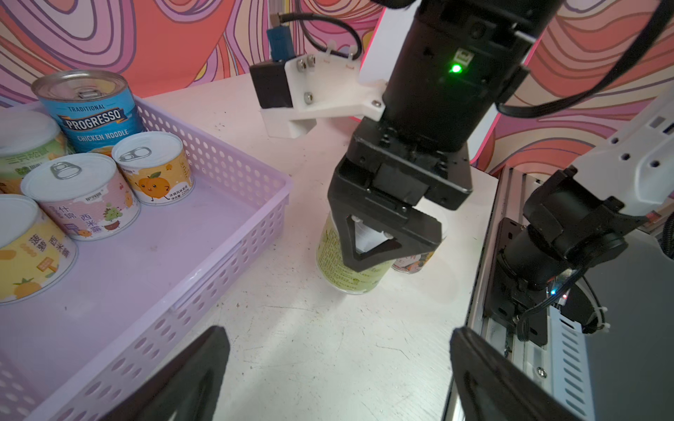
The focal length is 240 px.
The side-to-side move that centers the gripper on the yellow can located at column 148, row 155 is 23.7 centimeters to the left.
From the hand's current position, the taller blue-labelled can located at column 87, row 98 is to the left.
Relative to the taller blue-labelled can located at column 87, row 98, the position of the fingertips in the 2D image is lower.
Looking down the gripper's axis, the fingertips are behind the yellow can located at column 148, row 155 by 22.7 centimeters.
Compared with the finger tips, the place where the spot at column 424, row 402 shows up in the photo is lower.
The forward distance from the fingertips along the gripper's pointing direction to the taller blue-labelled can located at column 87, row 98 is 22.7 centimeters.
